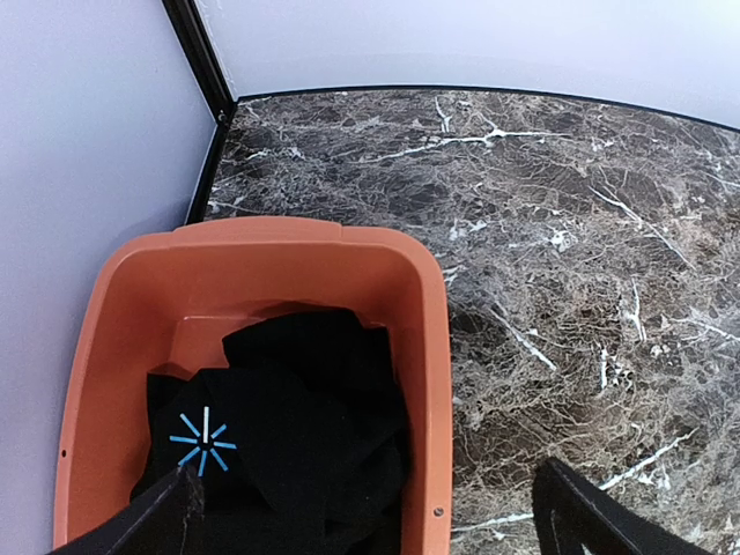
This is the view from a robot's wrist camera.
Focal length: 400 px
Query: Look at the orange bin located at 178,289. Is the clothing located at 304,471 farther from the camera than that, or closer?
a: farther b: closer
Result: b: closer
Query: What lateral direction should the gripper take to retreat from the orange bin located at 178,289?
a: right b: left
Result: a: right
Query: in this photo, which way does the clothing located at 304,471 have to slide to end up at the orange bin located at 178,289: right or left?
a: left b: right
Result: a: left
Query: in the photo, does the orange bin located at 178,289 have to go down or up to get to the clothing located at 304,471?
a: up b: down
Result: b: down
